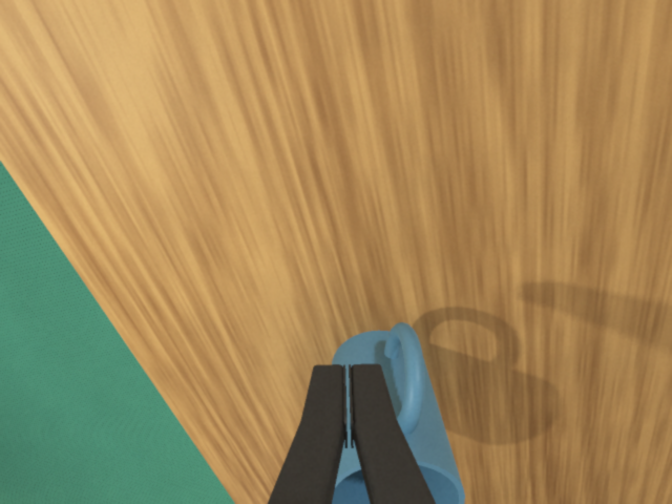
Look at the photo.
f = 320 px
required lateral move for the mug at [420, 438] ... right
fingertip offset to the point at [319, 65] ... 0.5 in to the left, then 3.8 in up, then 4.4 in forward
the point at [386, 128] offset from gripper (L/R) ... 0.9 in to the right
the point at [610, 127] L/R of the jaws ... right
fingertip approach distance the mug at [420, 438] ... 1.1 in
